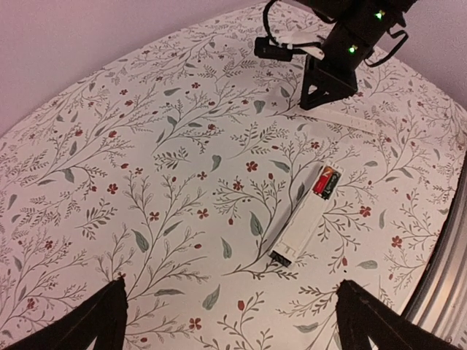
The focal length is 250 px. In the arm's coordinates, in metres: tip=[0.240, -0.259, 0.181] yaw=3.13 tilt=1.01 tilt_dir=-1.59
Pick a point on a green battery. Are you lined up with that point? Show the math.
Green battery: at (333, 181)
Spot straight below the gripper: (230, 306)
Error right in the picture ≈ 0.130 m
Error up in the picture ≈ 0.143 m
Picture right, in the arm's axes = (cos(yaw), sin(yaw)) = (cos(3.13), sin(3.13)) = (-1.000, 0.012)
Picture up, in the arm's axes = (-sin(yaw), cos(yaw)) = (-0.012, -1.000)
Move = error right × picture right + error up × picture up = 0.130 × (-1.000, 0.012) + 0.143 × (-0.012, -1.000) = (-0.132, -0.141) m
New position = tip + move = (0.240, -0.259) + (-0.132, -0.141) = (0.108, -0.400) m
Distance to move = √((-0.132)² + (-0.141)²) = 0.193 m
Lined up (within 0.02 m)? 0.193 ≥ 0.02, so no
